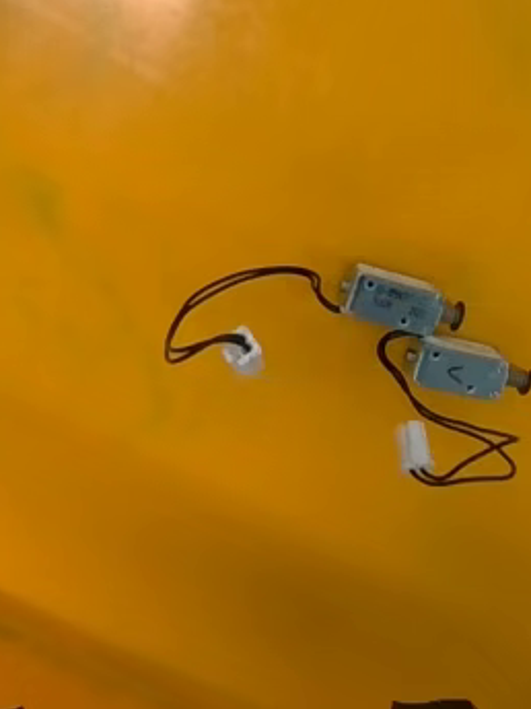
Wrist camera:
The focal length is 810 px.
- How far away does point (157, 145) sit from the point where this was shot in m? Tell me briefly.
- That's 0.177 m.
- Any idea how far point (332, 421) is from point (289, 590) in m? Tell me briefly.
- Straight line: 0.049 m.
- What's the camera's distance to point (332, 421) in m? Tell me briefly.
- It's 0.200 m away.
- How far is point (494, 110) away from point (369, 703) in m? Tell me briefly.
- About 0.161 m, straight-line.
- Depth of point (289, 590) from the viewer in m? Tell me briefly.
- Estimated at 0.215 m.
